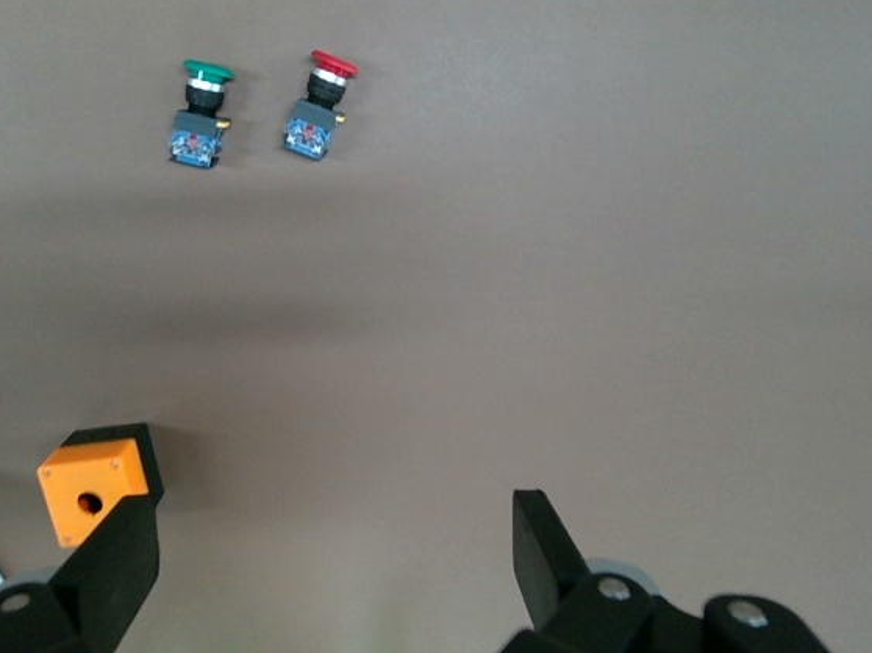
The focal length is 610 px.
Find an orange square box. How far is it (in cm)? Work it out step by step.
Position in the image: (85, 478)
Endpoints: (47, 503), (143, 473)
Apparent size = sqrt((143 - 47)^2 + (503 - 473)^2) = 101 px
True size ≈ 8.0 cm
Distance = focal length * true size / apparent size = 610 * 8.0 / 101 = 48.3 cm
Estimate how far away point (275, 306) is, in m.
0.533
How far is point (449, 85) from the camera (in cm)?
48.8
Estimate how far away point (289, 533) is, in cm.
59.0
